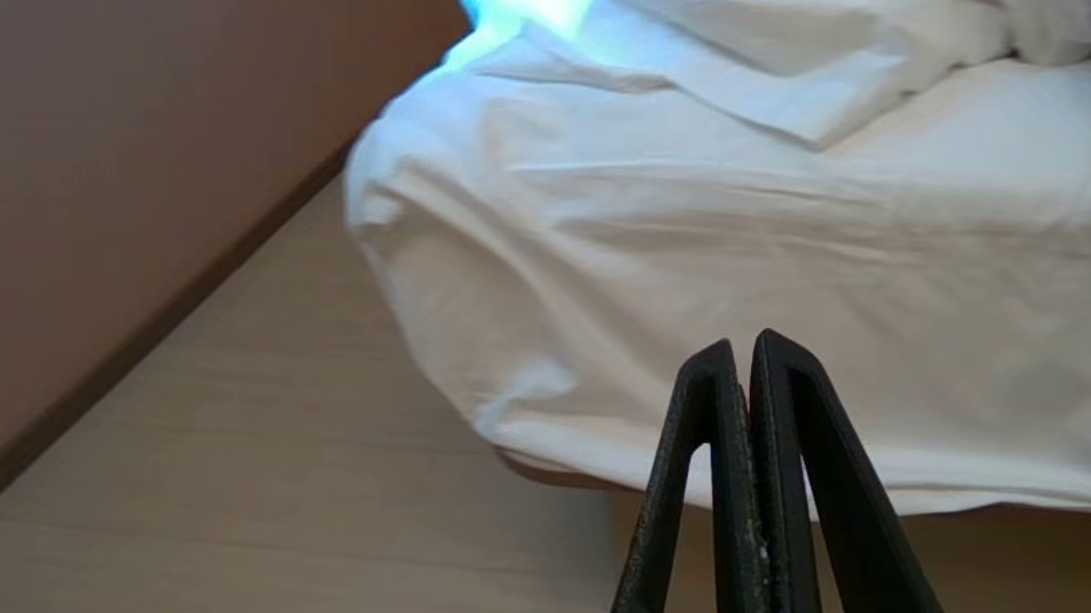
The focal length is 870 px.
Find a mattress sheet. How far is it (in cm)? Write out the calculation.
Position in the image: (1062, 295)
Edges: (930, 509), (942, 80)
Span in pixels = sqrt((942 - 930)**2 + (509 - 80)**2) = 429 px
Actual span ~ 30.2 cm
Depth = focal length * actual span / span in pixels = 870 * 30.2 / 429 = 61.2 cm
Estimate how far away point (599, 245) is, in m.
0.61
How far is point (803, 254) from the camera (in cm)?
58.5
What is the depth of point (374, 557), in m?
1.02
